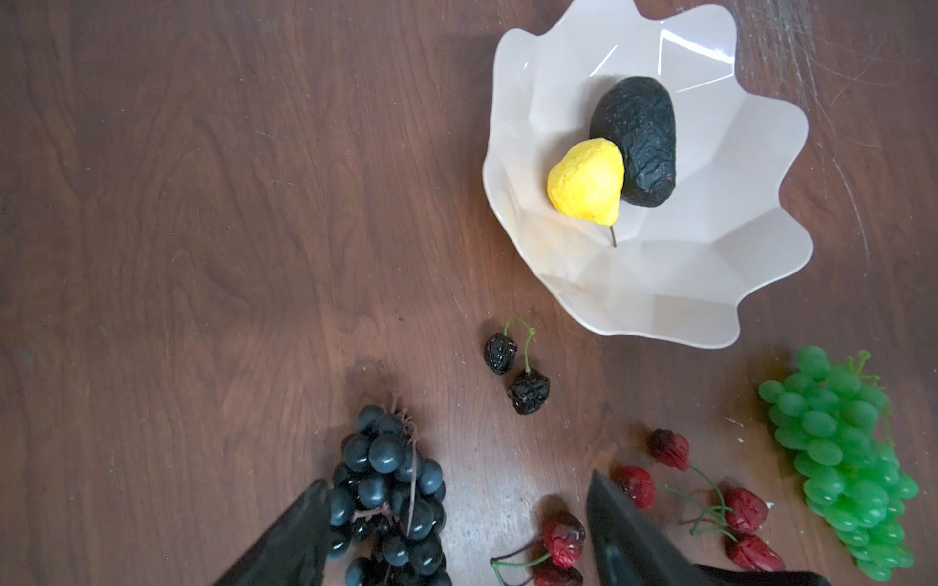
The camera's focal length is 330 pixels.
- Which side of the avocado would you tap to send it toward the middle of the picture, right or left?
- right
- Is the left half of the image free of the avocado?
- yes
